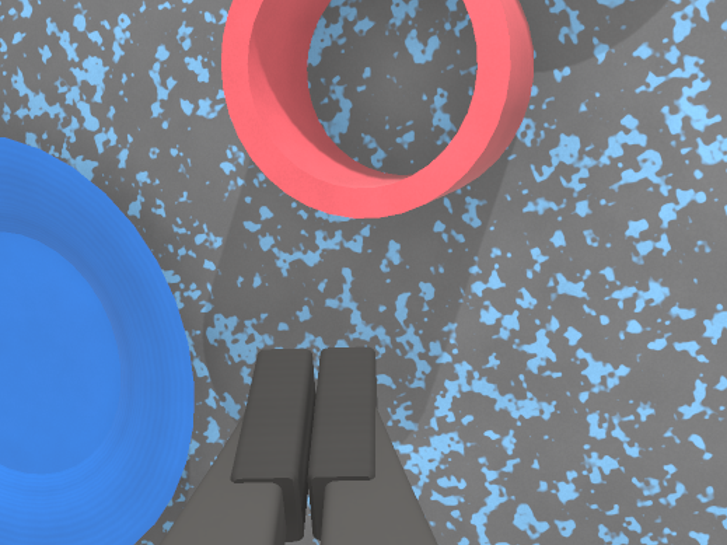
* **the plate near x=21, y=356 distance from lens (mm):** 378
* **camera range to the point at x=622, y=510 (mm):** 299
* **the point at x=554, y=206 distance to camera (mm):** 286
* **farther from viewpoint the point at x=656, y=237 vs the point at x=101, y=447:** point at x=101, y=447
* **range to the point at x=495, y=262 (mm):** 297
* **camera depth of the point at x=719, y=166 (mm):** 265
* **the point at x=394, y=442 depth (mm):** 326
